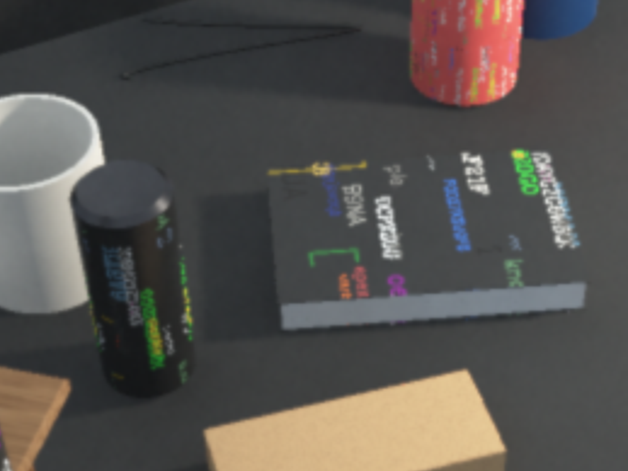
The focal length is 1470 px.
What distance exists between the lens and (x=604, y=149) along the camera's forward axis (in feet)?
3.203

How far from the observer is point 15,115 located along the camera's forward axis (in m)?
0.883

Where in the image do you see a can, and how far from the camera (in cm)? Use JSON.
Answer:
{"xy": [466, 8], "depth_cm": 95.8}

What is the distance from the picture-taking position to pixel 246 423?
770mm

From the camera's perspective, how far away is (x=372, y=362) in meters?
0.837

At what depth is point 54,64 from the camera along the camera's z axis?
3.500ft

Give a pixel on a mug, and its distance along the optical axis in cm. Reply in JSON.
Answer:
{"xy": [27, 219], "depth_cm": 82.8}

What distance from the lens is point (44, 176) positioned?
91.6 cm
